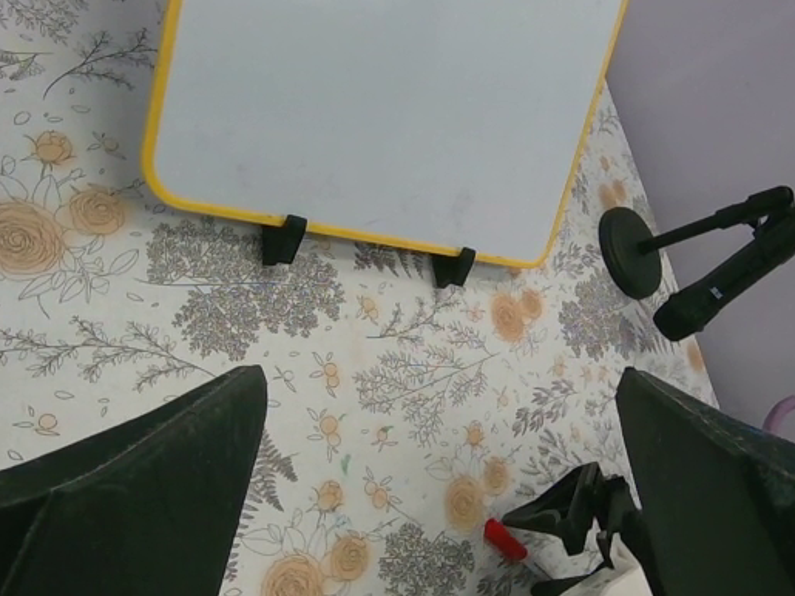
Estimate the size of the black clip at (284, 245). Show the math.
True size: about 2.6 cm
Opposite edges: (284, 221), (284, 263)
Size in pixels = 263 - 221 = 42 px
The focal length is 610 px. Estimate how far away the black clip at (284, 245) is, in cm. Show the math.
Distance = focal length * true size / size in pixels = 610 * 2.6 / 42 = 37.8 cm
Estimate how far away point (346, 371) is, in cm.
41.2
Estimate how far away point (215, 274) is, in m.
0.37
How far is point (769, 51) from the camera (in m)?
0.74
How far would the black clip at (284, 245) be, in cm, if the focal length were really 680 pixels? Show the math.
Distance = focal length * true size / size in pixels = 680 * 2.6 / 42 = 42.1 cm
